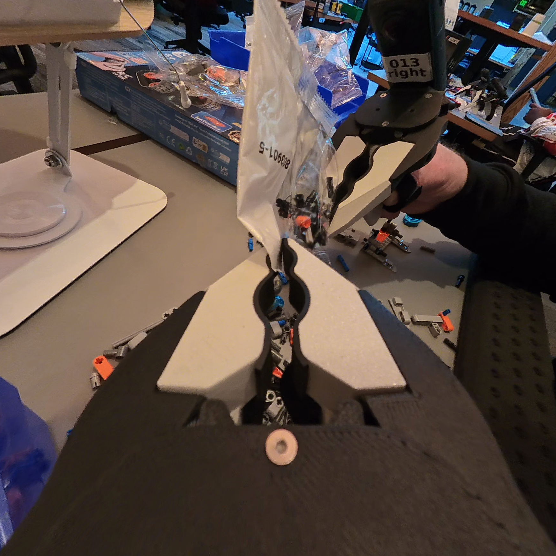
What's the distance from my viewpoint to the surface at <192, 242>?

~288 millimetres

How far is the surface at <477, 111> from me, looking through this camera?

~1392 millimetres

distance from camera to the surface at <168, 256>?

~269 millimetres

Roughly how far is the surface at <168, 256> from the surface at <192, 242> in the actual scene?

~31 millimetres

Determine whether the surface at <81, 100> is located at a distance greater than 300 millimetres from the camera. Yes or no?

yes

